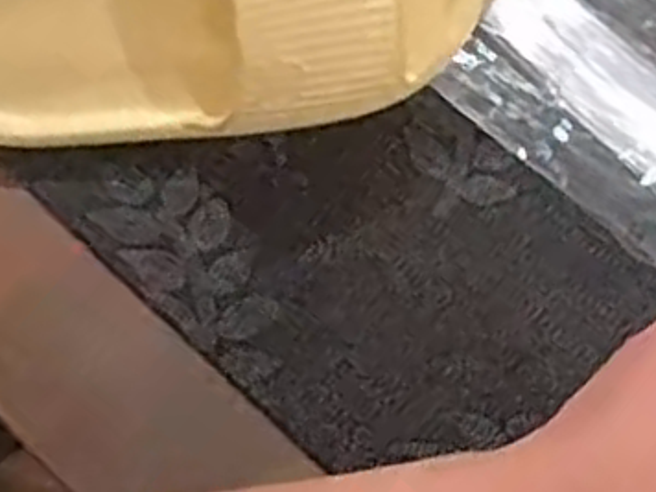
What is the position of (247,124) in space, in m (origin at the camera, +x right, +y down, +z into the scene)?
(-0.035, -0.053, 0.521)

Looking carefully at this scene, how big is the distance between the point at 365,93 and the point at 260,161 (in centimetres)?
6.0

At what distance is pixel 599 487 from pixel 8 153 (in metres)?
0.309

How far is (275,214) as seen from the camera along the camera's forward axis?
1.770 feet

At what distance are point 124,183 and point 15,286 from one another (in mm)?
67

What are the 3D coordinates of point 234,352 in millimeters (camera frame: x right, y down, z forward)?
(-39, 45, 502)

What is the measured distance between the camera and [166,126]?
53.4 centimetres

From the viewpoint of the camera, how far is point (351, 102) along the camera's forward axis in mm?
534

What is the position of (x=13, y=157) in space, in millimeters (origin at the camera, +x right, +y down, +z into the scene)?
(-143, -40, 544)

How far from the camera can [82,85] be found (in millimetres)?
534

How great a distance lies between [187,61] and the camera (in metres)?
0.536

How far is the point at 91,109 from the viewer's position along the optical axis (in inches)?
21.11

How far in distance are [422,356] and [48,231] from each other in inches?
6.92

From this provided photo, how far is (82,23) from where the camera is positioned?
1.718ft

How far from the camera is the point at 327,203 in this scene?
546mm

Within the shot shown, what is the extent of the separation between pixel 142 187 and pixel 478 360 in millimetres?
171

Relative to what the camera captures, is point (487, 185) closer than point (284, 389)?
No

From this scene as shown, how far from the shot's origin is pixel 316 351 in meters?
0.505

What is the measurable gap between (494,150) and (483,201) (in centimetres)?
3.1
